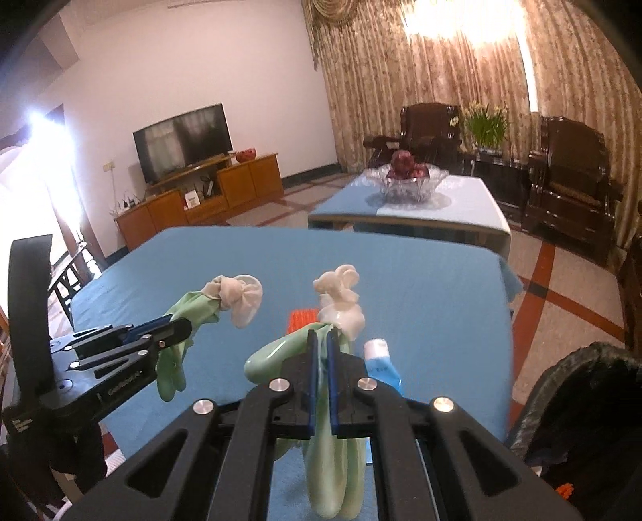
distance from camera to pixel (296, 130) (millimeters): 3210
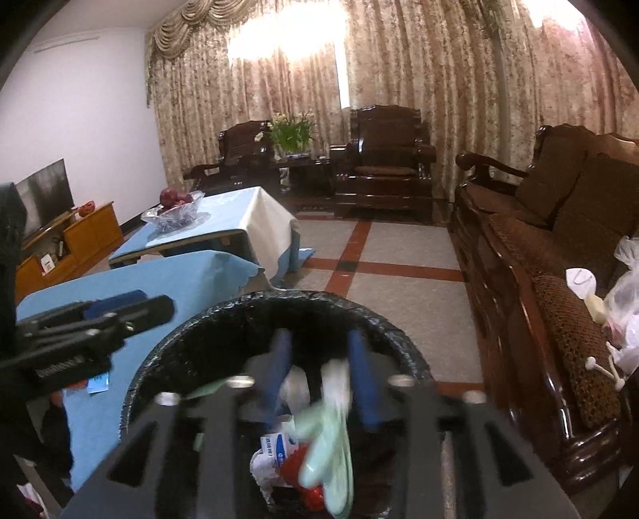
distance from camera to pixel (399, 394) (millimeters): 72
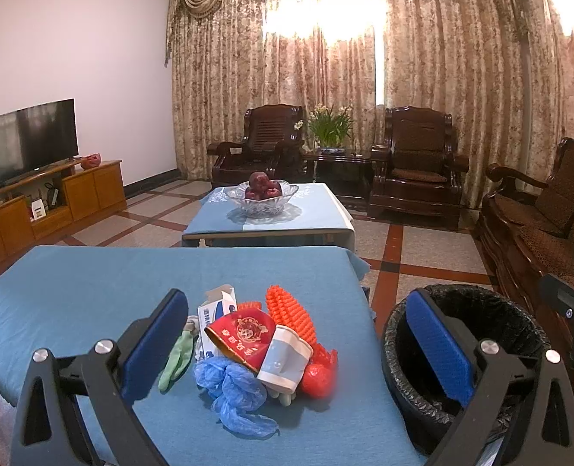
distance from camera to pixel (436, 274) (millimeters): 1364
